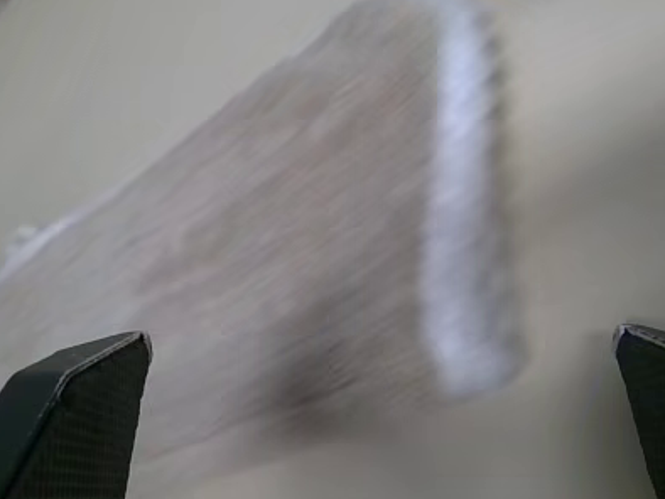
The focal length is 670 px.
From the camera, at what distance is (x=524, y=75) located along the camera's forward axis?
13.4 centimetres

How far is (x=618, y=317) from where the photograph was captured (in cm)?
10.2

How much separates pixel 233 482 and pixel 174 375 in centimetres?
4.2

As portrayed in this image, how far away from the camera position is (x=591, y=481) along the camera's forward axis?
9.5 cm

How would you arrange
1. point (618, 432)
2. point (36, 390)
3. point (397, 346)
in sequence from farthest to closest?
point (397, 346) → point (618, 432) → point (36, 390)

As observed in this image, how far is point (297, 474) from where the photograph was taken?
5.25 inches

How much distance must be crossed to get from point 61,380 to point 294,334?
8.2 cm

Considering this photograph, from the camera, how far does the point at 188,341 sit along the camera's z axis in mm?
180

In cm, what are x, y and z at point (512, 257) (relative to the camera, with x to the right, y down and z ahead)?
(3.2, 0.1, 11.9)

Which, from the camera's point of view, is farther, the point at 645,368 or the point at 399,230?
the point at 399,230

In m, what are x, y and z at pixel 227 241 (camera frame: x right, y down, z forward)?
(-0.029, -0.002, 0.185)

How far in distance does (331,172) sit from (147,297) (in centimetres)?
7.6

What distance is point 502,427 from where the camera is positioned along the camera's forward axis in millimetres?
108

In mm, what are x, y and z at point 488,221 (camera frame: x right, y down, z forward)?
(29, -5, 125)

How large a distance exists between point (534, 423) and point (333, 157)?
85mm

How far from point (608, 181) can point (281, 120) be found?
10.1cm

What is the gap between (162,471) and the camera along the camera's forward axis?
0.545 ft

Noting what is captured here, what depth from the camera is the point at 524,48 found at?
0.447 ft

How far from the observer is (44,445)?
0.064m

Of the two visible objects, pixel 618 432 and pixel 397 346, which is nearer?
pixel 618 432

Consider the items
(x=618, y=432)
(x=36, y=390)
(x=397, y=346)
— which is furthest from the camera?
(x=397, y=346)
